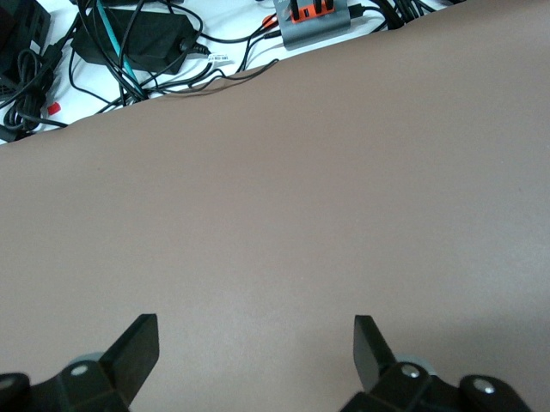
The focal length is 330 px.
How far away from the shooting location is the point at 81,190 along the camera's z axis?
0.438 metres

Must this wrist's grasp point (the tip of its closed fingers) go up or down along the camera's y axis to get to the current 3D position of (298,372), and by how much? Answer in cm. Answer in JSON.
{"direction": "down", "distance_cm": 9.2}

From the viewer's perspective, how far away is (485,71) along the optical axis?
1.249 feet

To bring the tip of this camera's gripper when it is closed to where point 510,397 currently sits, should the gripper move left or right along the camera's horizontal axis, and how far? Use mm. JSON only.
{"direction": "right", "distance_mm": 74}

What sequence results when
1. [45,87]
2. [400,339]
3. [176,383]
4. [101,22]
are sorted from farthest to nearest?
1. [45,87]
2. [101,22]
3. [176,383]
4. [400,339]

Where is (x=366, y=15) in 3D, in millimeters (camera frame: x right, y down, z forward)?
(123, -267, 455)

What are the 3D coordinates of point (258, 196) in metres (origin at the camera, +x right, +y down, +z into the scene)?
(-0.022, -0.016, 0.385)

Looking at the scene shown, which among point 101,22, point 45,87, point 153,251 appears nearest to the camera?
point 153,251

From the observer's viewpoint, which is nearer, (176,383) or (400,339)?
(400,339)

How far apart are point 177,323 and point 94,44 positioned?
0.401 metres

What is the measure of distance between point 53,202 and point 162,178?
0.520 ft

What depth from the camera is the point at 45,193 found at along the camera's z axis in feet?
1.468

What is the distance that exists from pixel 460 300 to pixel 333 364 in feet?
0.432

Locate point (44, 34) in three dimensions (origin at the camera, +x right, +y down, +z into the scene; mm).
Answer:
(-390, -293, 553)

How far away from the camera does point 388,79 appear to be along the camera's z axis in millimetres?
402

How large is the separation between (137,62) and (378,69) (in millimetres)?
336

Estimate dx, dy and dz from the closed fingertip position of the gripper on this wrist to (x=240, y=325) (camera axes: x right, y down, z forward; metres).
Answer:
(-0.028, 0.057, 0.176)

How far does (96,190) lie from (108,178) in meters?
0.022

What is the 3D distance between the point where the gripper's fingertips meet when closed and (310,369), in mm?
178

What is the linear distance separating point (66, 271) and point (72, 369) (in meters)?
0.355

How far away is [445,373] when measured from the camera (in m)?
0.290

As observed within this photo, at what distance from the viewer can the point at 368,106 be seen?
39.6cm

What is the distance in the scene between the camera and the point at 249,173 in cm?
39.7

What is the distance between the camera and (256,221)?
37.5cm

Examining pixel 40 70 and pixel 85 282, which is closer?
pixel 85 282

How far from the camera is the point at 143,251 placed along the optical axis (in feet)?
1.281
